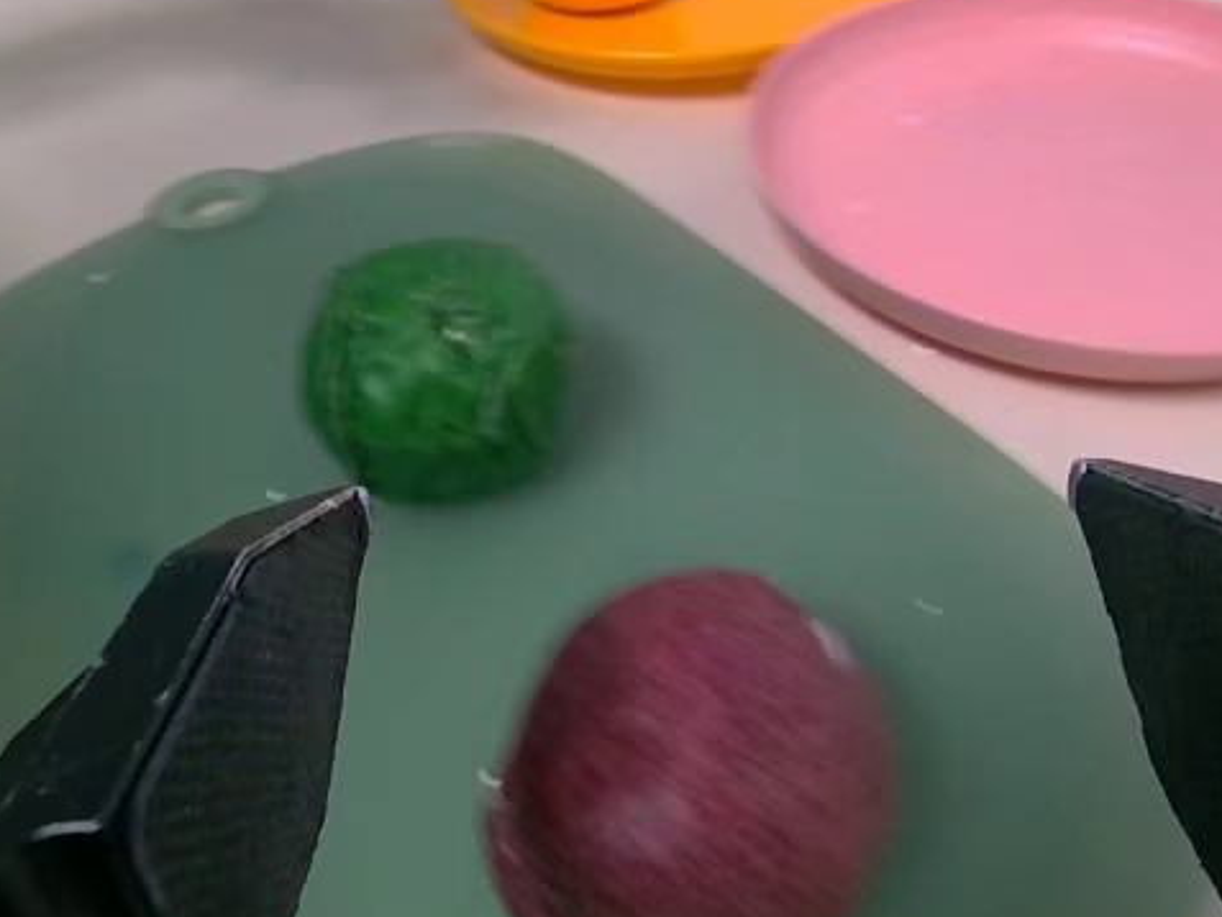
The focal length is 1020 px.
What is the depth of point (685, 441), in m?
0.242
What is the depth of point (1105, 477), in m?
0.095
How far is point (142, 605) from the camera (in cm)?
6.9
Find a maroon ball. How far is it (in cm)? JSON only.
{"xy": [698, 787], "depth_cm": 12.7}
